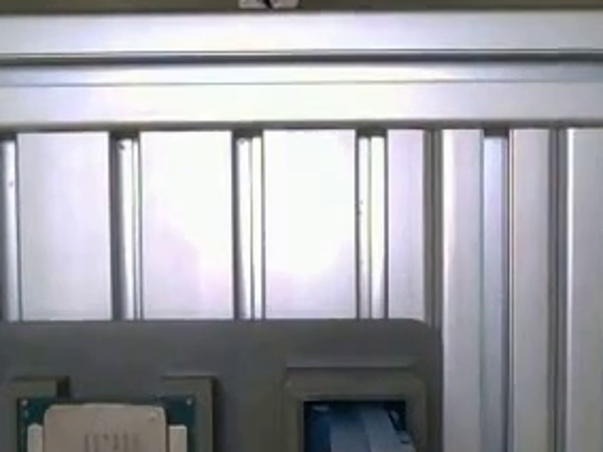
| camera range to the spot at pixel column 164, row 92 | 27.4 cm |
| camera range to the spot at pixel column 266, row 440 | 26.0 cm |
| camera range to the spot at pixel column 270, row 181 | 27.1 cm |
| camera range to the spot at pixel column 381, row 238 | 26.9 cm |
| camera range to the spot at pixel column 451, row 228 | 26.8 cm |
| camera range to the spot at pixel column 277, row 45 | 27.3 cm |
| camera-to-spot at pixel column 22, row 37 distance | 27.5 cm |
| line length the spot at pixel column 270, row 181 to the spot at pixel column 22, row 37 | 9.1 cm |
